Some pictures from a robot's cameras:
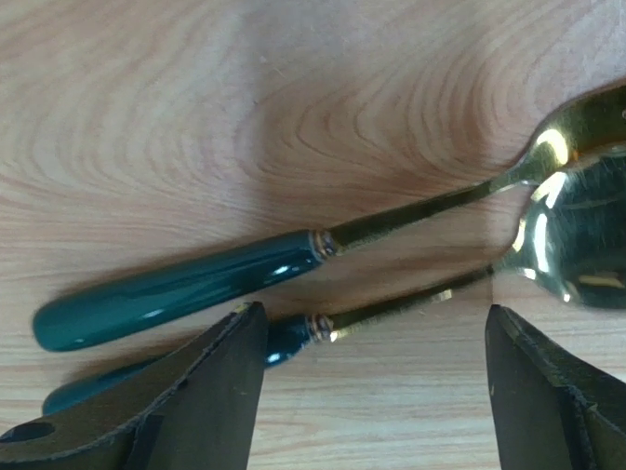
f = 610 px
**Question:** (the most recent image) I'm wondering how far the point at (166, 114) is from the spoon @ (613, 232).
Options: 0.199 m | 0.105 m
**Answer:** 0.105 m

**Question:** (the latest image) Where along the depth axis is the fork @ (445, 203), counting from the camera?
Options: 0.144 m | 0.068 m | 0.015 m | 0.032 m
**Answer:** 0.144 m

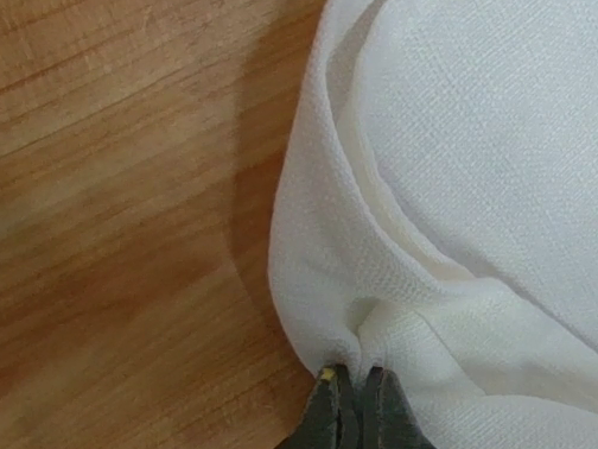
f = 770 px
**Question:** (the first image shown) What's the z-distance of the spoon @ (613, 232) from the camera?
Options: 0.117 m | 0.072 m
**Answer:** 0.117 m

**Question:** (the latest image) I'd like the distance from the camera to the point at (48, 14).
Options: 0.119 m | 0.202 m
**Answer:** 0.119 m

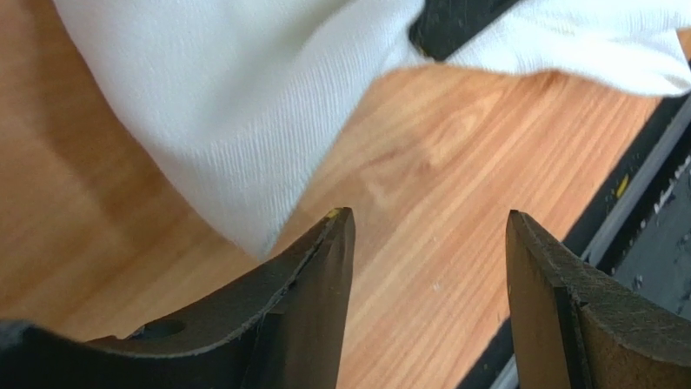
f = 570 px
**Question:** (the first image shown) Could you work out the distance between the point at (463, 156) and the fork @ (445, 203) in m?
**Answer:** 0.012 m.

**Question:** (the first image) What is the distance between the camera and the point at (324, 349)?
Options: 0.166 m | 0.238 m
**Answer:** 0.166 m

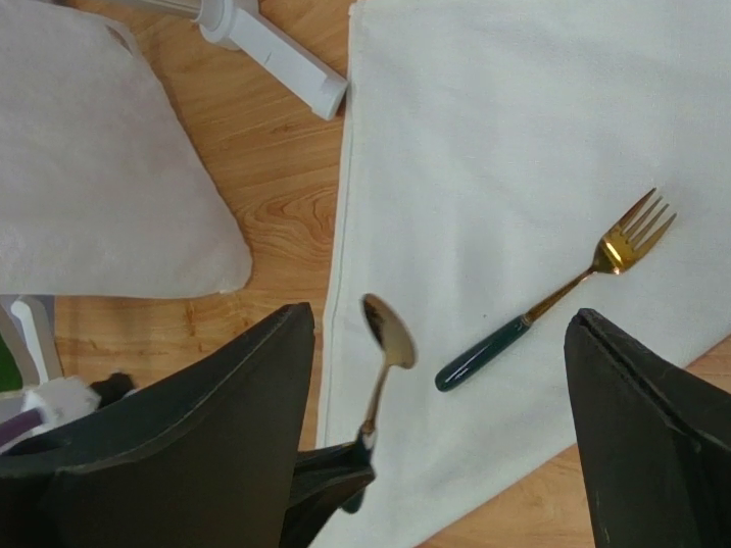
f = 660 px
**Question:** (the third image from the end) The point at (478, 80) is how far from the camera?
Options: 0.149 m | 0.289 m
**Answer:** 0.149 m

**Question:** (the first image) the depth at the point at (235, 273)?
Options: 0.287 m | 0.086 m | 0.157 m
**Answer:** 0.157 m

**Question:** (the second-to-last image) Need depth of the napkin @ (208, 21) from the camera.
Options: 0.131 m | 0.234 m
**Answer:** 0.131 m

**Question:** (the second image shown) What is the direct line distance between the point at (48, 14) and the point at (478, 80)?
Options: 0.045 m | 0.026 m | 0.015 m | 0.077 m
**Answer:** 0.077 m

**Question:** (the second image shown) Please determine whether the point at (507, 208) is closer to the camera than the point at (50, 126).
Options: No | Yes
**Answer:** No

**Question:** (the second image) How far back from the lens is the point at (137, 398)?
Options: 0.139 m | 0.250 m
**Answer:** 0.139 m

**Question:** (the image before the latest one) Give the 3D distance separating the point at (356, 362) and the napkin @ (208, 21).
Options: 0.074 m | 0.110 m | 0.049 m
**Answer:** 0.110 m

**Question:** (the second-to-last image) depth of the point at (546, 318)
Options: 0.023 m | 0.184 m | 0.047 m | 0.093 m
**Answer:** 0.093 m

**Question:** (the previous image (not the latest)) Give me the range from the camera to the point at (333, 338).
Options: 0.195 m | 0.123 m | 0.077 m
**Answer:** 0.123 m

